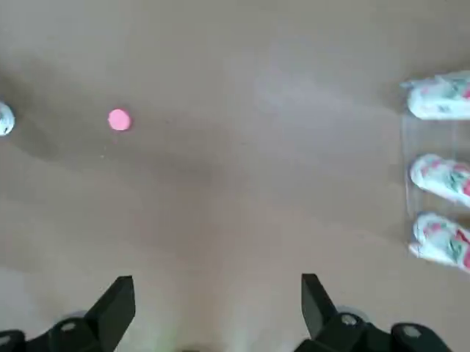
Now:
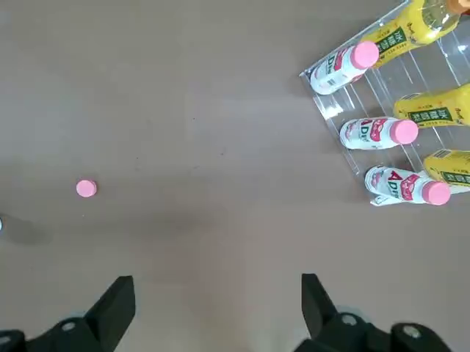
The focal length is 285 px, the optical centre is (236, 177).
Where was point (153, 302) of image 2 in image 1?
[147, 263]
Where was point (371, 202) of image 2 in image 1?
[410, 247]
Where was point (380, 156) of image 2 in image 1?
[444, 205]
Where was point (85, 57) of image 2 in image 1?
out of view
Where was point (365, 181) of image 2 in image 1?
[415, 225]
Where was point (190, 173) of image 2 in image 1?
[237, 146]
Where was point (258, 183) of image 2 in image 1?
[304, 184]
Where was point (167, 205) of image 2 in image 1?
[199, 171]
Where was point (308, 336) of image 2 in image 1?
on the gripper
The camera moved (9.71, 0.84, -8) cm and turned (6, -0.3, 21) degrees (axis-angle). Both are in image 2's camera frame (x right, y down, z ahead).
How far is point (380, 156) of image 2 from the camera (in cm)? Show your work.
Match in image 1: (444, 205)
Lens distortion: small
Without the rotation = (444, 205) rotated by (-6, 0.3, -21) degrees = (448, 157)
Disparity in x = 448 - 380 = 68 px
Pixels from centre = 448 - 236 = 212 px
Depth = (focal length * move right - pixels from centre * move ahead) / disparity = (285 * 9.71 - 212 * (-8)) / 68 = (2767.35 - (-1696)) / 68 = 4463.35 / 68 = 65.6 cm
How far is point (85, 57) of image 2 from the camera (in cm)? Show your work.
Match in image 1: out of view, so can't triangulate
Estimated depth ~ 59.9 cm
